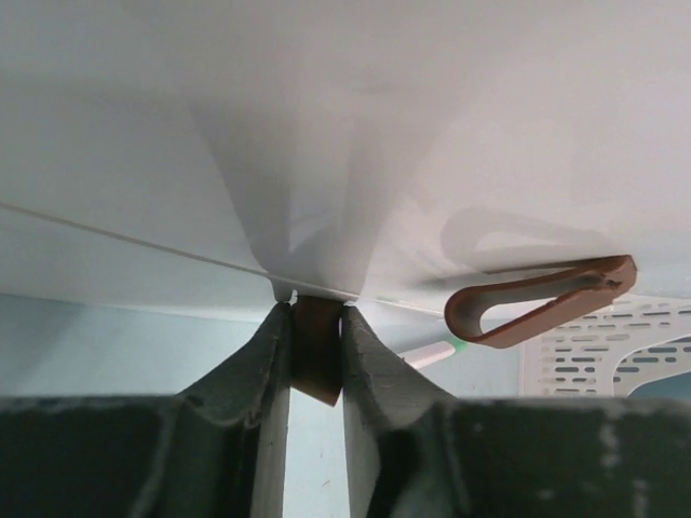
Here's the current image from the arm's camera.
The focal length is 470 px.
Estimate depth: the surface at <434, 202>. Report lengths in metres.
0.076
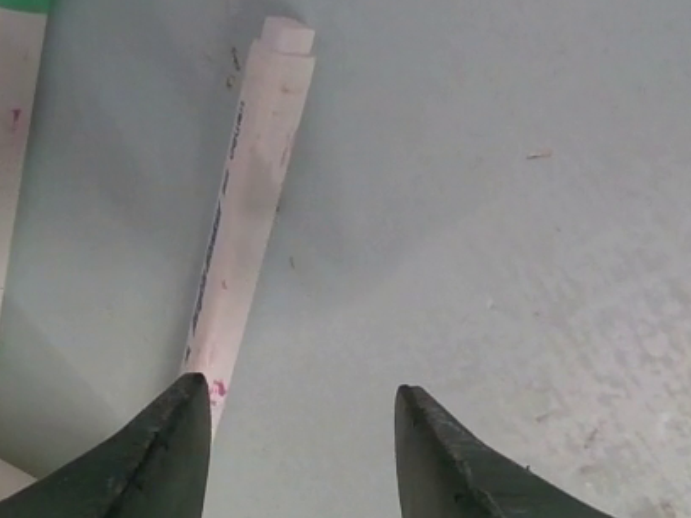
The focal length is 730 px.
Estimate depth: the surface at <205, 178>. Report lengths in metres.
0.163
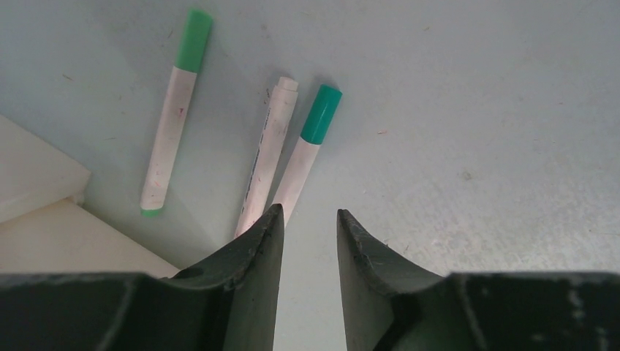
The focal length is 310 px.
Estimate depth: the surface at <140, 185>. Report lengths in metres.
0.197
